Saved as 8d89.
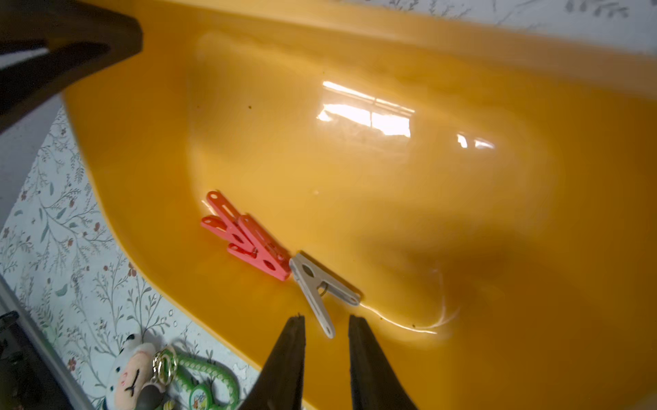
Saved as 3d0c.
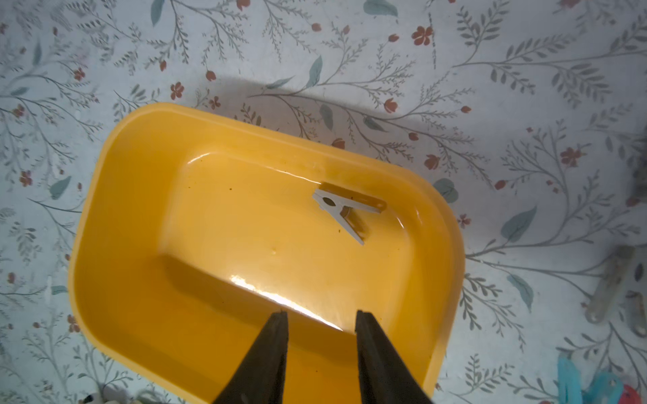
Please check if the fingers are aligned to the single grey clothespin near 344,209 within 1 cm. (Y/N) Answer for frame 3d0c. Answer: N
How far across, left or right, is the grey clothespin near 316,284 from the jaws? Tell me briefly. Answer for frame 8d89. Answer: Just about 0.8 cm left.
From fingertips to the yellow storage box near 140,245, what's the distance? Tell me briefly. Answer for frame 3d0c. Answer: About 19.3 cm from the yellow storage box near 140,245.
